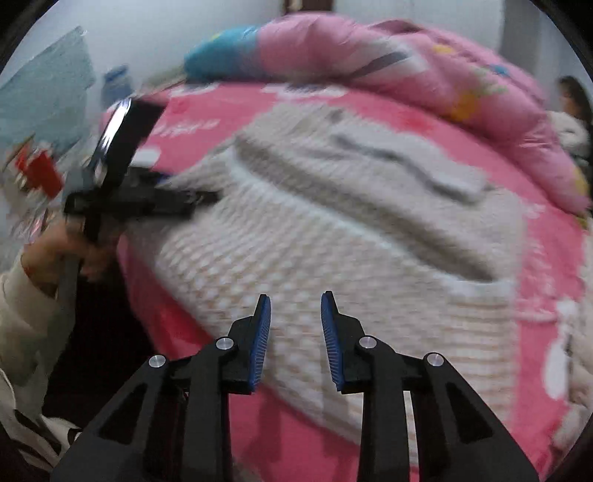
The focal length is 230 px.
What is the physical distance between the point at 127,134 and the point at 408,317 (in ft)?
0.817

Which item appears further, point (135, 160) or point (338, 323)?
point (135, 160)

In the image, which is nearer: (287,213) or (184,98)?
(287,213)

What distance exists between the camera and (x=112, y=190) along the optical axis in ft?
0.442

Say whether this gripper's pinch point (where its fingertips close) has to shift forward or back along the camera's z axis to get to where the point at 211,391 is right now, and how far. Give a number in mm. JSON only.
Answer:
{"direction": "back", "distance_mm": 74}

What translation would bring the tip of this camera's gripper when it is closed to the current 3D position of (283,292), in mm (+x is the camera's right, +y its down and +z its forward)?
(-9, -4, 25)

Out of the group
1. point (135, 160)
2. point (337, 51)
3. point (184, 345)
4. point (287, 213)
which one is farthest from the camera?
point (337, 51)

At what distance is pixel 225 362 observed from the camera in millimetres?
71

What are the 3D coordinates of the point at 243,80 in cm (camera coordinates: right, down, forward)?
(-17.3, -55.1, 61.0)

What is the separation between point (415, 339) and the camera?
131 mm

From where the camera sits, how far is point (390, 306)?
0.148 m

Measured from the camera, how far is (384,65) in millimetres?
477

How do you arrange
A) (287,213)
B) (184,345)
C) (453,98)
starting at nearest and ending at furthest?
(184,345) → (287,213) → (453,98)

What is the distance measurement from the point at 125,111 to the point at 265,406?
0.787 feet

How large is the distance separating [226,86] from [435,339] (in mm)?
761

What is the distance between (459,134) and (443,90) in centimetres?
14.6

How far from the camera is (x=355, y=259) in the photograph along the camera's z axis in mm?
171

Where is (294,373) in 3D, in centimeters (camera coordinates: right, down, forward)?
(0.0, 7.8, 12.4)

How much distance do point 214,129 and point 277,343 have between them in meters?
0.363

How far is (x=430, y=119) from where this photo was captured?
44.9 cm

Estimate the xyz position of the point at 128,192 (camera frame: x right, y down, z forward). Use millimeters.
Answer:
(-131, -41, 142)

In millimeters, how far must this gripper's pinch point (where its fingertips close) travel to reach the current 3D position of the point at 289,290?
28

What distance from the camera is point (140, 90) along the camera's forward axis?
0.729m

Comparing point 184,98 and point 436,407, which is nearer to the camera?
point 436,407

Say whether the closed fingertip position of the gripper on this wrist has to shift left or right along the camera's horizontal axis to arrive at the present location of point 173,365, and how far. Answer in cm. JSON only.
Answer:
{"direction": "left", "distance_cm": 4.6}

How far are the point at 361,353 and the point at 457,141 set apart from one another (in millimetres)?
557

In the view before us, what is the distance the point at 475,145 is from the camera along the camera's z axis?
1.313ft
